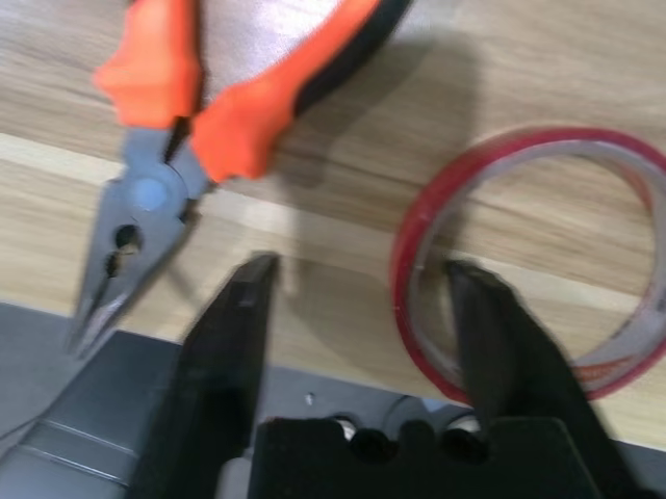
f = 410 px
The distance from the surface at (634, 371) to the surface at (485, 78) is 10.3 centimetres.
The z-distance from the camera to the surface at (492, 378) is 9.0 centimetres.
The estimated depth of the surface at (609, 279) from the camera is 12.9 centimetres.
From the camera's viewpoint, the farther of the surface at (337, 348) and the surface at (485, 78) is the surface at (337, 348).
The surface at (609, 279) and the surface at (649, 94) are 5.5 centimetres apart.
